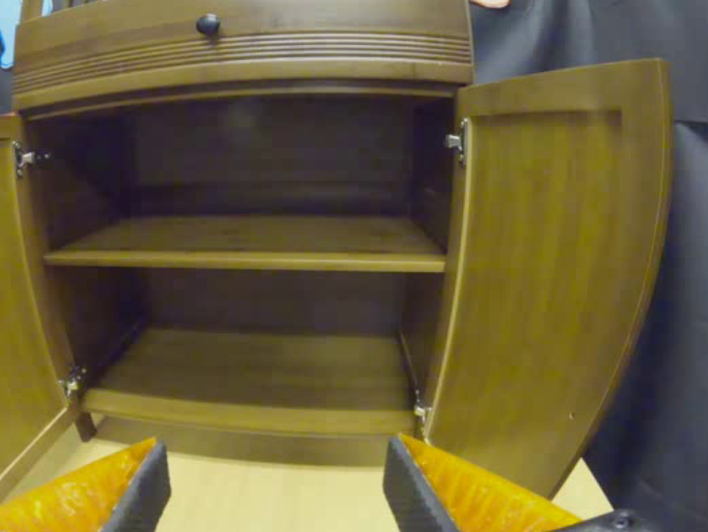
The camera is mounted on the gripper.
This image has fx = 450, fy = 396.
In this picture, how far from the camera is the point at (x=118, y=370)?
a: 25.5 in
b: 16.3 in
a
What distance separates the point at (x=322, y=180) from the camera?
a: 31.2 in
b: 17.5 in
a
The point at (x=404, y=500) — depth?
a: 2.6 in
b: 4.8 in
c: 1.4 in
b
